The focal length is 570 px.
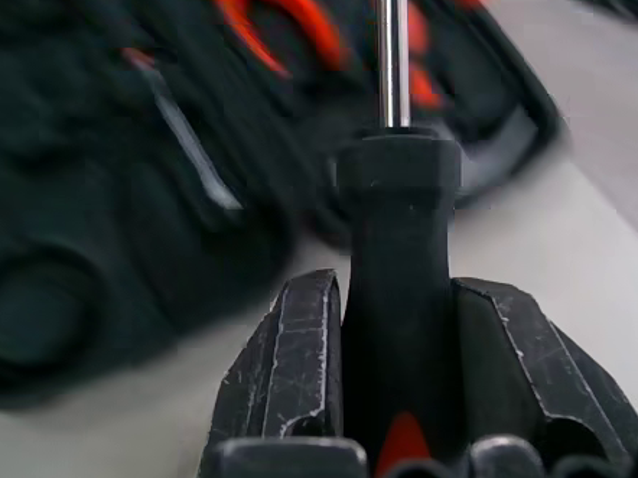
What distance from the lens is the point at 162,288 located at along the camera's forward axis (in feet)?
0.73

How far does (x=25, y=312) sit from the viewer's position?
8.43 inches

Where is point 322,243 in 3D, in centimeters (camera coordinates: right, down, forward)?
(0.2, 0.2, 23.9)

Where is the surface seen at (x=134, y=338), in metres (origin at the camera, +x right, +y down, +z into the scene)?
(-0.066, 0.036, 0.208)

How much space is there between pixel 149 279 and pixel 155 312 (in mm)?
15

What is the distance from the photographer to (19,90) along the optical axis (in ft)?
0.85

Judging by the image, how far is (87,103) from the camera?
0.851ft

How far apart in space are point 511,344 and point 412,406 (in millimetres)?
25

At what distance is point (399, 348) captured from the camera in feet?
0.31

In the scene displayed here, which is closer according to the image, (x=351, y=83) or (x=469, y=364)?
(x=469, y=364)

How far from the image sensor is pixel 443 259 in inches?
3.97

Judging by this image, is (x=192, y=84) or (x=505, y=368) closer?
(x=505, y=368)

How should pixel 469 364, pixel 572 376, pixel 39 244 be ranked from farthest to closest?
1. pixel 39 244
2. pixel 469 364
3. pixel 572 376

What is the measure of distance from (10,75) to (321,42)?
14.2cm

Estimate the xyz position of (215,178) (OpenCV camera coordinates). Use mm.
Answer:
(-44, -26, 249)

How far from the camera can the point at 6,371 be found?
0.20 meters

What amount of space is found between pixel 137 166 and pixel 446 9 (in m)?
0.18

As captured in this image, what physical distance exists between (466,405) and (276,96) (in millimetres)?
207

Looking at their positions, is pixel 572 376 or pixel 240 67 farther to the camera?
pixel 240 67

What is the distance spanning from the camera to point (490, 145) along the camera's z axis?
272mm

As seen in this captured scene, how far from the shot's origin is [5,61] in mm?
267

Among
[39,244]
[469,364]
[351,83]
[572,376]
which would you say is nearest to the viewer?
[572,376]

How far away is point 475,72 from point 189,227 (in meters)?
0.17
